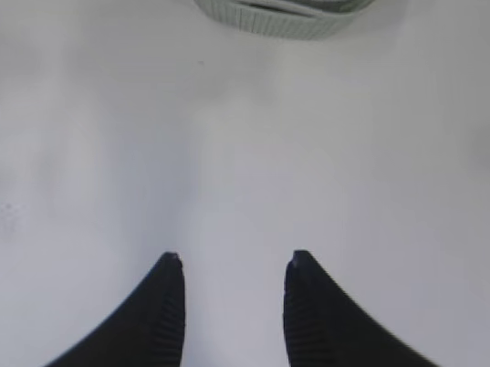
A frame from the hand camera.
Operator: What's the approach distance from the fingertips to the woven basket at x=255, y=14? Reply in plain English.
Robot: For the fingertips to be even with the woven basket at x=255, y=14, the arm must advance 23.6 cm.
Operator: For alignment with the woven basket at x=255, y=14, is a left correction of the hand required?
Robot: No
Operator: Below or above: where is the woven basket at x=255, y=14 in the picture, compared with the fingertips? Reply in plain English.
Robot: In the picture, the woven basket at x=255, y=14 is above the fingertips.
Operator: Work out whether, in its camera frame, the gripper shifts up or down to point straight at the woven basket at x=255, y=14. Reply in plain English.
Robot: In the gripper's camera frame, the direction toward the woven basket at x=255, y=14 is up.
